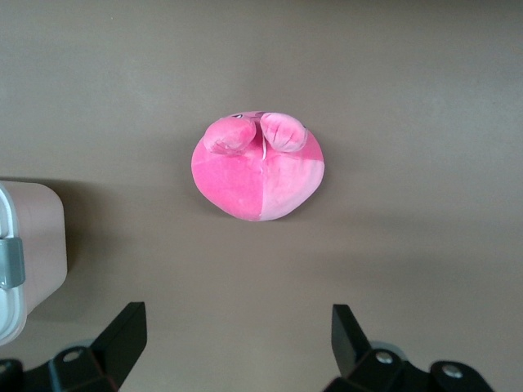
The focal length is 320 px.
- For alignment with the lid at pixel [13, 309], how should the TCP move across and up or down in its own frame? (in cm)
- 32.0 cm left / 11.9 cm down
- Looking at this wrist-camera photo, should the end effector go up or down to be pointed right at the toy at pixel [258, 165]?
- Up
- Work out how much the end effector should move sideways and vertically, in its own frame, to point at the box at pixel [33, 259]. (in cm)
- 31.6 cm left / 6.2 cm down
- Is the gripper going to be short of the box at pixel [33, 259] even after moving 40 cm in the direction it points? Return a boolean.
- False
